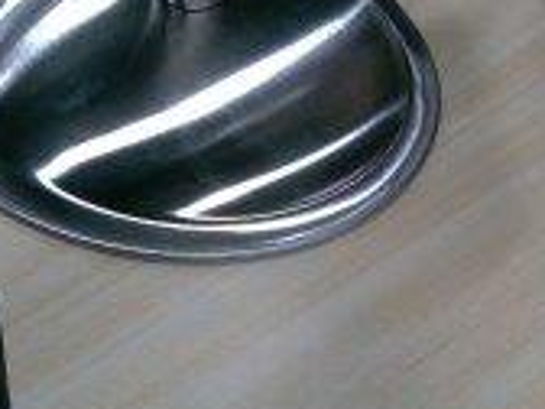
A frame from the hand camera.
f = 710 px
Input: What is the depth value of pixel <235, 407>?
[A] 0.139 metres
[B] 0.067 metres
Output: [A]
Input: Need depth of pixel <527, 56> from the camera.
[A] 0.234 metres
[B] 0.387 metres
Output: [A]
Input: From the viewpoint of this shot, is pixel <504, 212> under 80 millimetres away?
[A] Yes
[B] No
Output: [B]
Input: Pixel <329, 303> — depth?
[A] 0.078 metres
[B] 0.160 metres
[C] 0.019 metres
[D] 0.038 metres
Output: [B]
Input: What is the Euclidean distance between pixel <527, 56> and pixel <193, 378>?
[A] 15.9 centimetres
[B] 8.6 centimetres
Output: [A]
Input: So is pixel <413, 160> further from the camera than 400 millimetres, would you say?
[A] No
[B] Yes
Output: [A]
